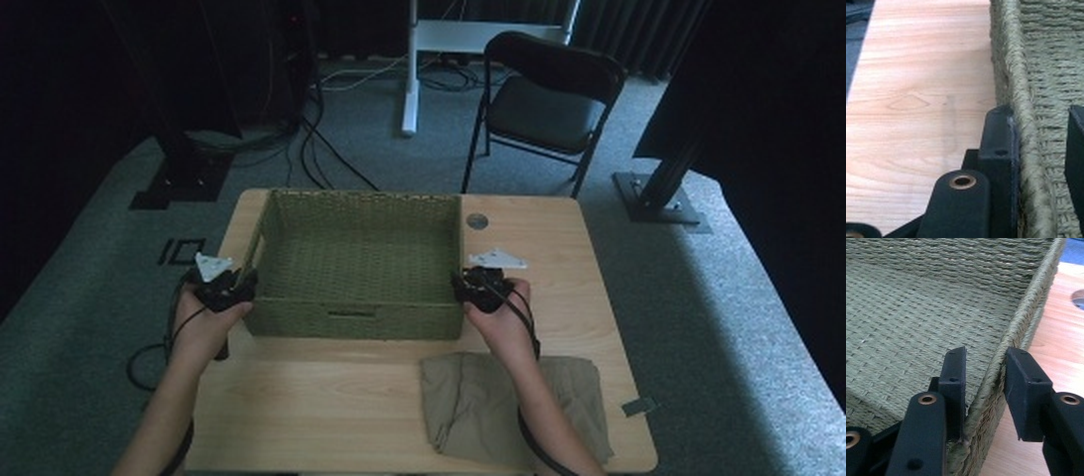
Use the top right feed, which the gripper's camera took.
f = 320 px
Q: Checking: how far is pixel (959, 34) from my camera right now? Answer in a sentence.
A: From the viewpoint of this photo, pixel (959, 34) is 31.2 centimetres away.
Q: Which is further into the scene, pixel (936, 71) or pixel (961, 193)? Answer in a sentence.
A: Ranking pixel (936, 71) and pixel (961, 193) by depth, the farther comes out as pixel (936, 71).
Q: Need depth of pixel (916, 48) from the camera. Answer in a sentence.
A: Pixel (916, 48) appears at a camera distance of 30.3 centimetres.
